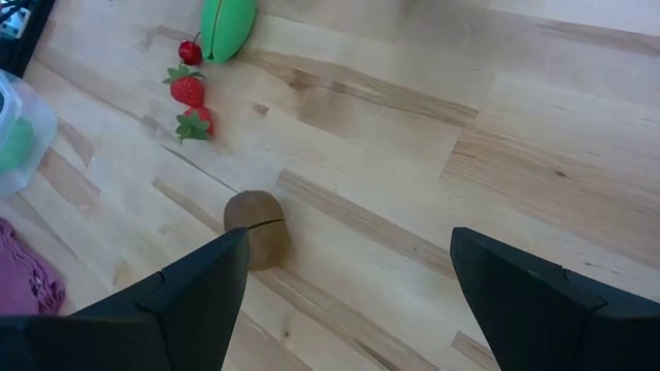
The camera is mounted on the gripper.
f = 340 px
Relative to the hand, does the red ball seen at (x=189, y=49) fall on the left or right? Left
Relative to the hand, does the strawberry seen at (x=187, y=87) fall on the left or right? Left
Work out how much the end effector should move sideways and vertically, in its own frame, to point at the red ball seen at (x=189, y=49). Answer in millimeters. 162 mm to the left; 64 mm up
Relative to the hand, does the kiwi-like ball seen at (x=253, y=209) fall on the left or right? Left
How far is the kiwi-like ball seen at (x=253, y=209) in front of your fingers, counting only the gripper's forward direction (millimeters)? Around 142 mm
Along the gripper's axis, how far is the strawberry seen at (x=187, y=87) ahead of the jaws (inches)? Around 10 in
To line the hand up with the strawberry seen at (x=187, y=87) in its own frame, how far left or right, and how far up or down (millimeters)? 157 mm to the left; 28 mm up
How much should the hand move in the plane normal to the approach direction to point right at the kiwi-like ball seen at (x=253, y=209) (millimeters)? 70 mm to the left; 55 mm down
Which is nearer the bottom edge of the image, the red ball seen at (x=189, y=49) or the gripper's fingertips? The gripper's fingertips
